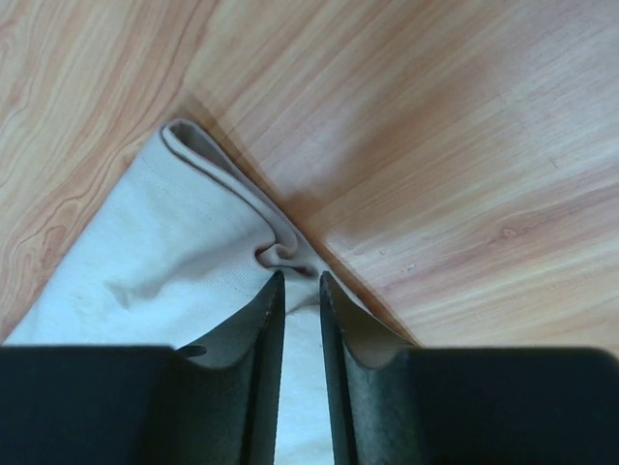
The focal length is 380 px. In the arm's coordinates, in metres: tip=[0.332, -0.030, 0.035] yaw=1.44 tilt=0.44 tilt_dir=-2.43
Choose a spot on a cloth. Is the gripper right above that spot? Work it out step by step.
Cloth: at (186, 239)
Spot straight below the gripper: (314, 260)
Gap right in the picture: about -0.062 m
Gap up in the picture: about -0.002 m
Picture right, in the arm's axes = (cos(yaw), sin(yaw)) = (cos(1.44), sin(1.44)) = (0.130, 0.991)
Picture up, in the arm's axes = (-sin(yaw), cos(yaw)) = (-0.991, 0.130)
Move = gap right * picture right + gap up * picture up = -0.062 * (0.130, 0.991) + (-0.002) * (-0.991, 0.130) = (-0.006, -0.062) m
Goal = tip + move = (0.332, -0.030) + (-0.006, -0.062) = (0.326, -0.092) m
Distance to move = sqrt((-0.006)^2 + (-0.062)^2) = 0.062 m
Lined up (within 0.02 m)? 0.062 >= 0.02, so no
